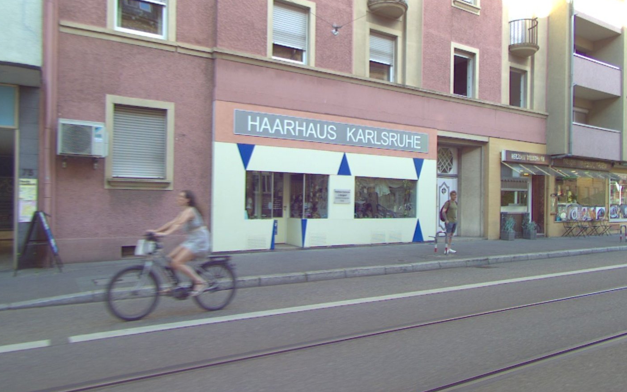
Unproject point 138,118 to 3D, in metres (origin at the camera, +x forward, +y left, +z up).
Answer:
(10.26, 4.12, 1.76)

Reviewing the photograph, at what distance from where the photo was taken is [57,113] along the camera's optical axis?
9174 millimetres

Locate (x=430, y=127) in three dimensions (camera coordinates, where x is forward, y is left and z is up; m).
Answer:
(15.14, -3.97, 2.24)

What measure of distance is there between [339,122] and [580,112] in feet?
50.8

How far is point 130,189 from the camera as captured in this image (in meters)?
10.0

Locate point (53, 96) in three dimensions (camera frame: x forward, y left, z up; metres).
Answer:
(9.15, 5.50, 2.02)

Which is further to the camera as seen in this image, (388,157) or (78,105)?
(388,157)

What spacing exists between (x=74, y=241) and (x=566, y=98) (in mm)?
18409

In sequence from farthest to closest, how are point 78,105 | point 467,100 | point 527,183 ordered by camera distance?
point 527,183 → point 467,100 → point 78,105

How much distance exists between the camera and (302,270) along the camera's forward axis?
8.94 m

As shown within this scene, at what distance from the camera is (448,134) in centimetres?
1579

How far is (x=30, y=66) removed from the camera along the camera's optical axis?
26.4 feet

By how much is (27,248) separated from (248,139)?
5.47 meters

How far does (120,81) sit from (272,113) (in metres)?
3.81

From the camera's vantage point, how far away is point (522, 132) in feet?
58.9

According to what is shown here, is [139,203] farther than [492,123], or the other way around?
[492,123]

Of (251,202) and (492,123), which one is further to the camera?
(251,202)

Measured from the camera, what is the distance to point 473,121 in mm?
16356

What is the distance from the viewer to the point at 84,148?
9.02 metres

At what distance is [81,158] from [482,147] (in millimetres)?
13653

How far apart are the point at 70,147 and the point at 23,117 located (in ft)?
3.47

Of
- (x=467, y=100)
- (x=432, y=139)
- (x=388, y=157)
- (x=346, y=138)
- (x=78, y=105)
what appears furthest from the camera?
(x=467, y=100)

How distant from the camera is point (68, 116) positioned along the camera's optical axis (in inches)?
363
